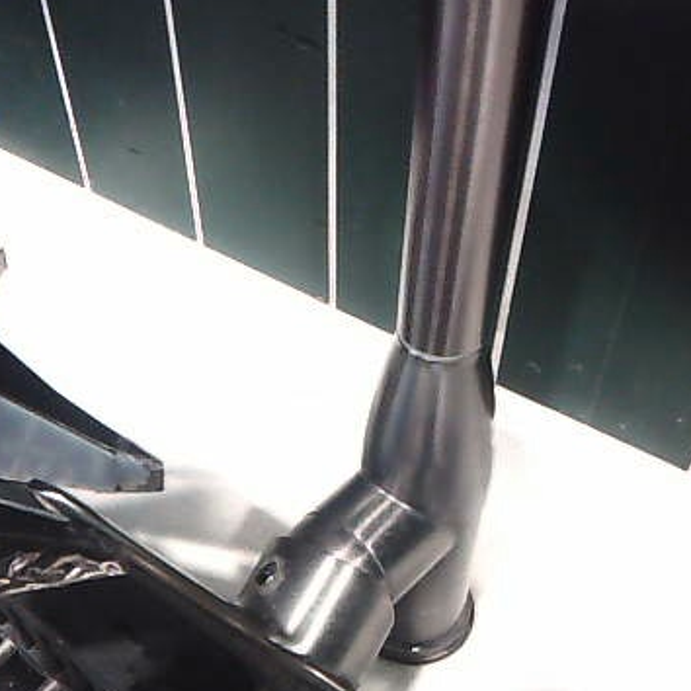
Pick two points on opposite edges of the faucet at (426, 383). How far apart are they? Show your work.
Actual size ≈ 15.8 cm
Endpoints: (333, 687), (513, 101)
Apparent size = √((513 - 333)² + (687 - 101)²) = 613 px
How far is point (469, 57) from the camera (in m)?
0.179
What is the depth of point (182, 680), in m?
0.323
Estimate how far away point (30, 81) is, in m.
0.405
